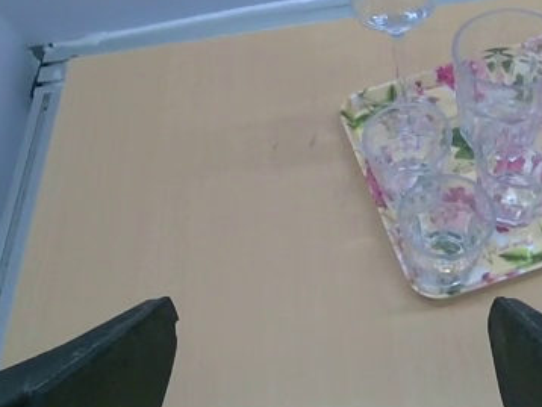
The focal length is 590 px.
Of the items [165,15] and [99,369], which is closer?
[99,369]

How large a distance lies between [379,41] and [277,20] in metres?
0.122

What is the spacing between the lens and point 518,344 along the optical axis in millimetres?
120

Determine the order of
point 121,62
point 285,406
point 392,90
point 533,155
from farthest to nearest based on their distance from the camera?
point 121,62 > point 392,90 > point 533,155 > point 285,406

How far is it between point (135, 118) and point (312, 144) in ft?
0.590

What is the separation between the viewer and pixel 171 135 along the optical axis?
570 mm

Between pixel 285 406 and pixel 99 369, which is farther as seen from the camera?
pixel 285 406

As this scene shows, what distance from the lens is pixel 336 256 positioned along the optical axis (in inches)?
18.06

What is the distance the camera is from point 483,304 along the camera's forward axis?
0.408 meters

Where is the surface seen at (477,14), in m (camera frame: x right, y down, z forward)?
(0.205, -0.188, 0.577)

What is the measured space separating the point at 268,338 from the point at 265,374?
2.7 cm

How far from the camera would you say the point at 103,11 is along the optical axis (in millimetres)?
672

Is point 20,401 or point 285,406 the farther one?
point 285,406

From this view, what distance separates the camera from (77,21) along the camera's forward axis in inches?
26.94

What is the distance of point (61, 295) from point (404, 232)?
0.916 feet

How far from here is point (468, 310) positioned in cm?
40.9

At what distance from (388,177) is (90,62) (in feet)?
1.161

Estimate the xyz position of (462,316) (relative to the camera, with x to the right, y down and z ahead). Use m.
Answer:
(0.137, 0.081, 0.407)

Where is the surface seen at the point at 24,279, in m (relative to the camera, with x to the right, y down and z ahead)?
(-0.201, 0.063, 0.516)

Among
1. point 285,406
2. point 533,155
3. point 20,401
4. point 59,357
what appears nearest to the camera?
point 20,401

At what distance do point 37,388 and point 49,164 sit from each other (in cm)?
52.4

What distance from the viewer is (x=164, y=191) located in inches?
21.07

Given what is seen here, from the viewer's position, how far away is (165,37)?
0.668 meters
